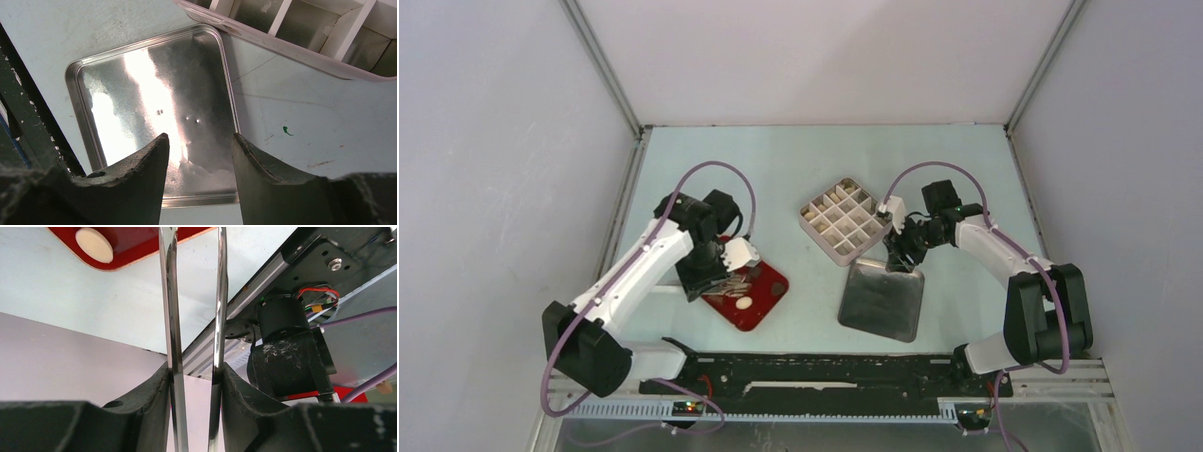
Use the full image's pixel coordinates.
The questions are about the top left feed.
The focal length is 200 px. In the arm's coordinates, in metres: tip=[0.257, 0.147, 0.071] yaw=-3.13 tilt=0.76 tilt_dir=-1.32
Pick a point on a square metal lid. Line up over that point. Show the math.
Square metal lid: at (154, 103)
Where the gripper would land: (214, 120)
Gap right in the image ≈ -0.066 m
Gap up in the image ≈ 0.018 m
Image right, in the arm's axes = (cos(yaw), sin(yaw)) = (cos(-3.13), sin(-3.13)) = (-1.000, -0.012)
Image up, in the arm's axes = (-sin(yaw), cos(yaw)) = (0.012, -1.000)
Move = gap right × image right + gap up × image up = -0.066 × (-1.000, -0.012) + 0.018 × (0.012, -1.000) = (0.066, -0.017) m
New position = tip + move = (0.257, 0.147) + (0.066, -0.017) = (0.323, 0.130) m
Distance to move = √(0.066² + (-0.017)²) = 0.068 m
Lined up already (within 0.02 m)? 0.068 ≥ 0.02, so no
